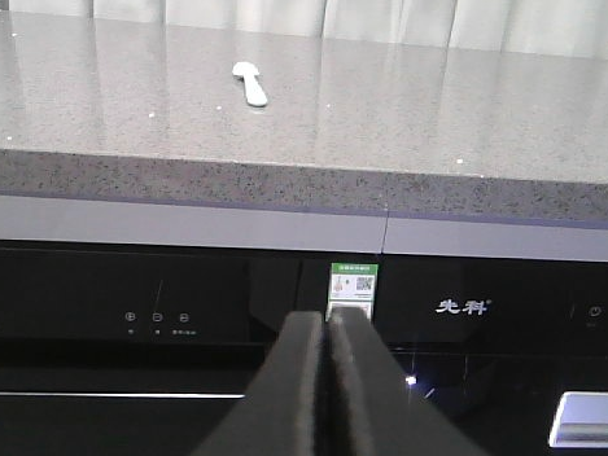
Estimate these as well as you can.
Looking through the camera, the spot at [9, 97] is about 0.649 metres away.
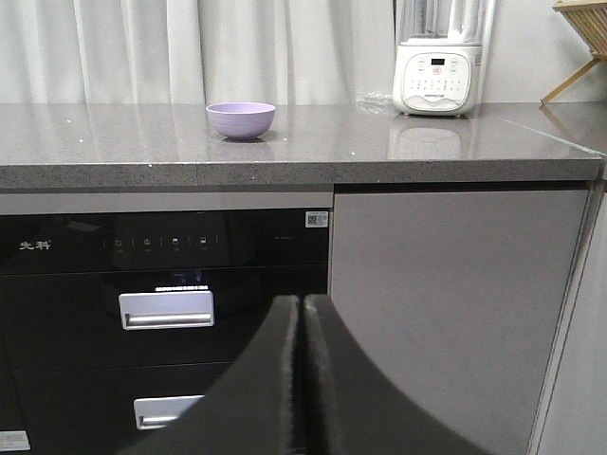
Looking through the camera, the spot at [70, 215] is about 0.789 metres away.
